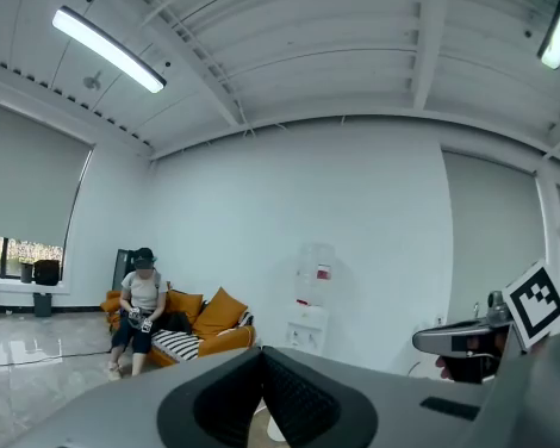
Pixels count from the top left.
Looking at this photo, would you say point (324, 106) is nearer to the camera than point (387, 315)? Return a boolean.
false

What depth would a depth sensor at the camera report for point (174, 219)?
around 220 cm

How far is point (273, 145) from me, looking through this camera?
around 197 cm

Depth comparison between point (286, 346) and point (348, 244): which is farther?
point (348, 244)

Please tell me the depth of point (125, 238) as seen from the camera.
around 229 cm

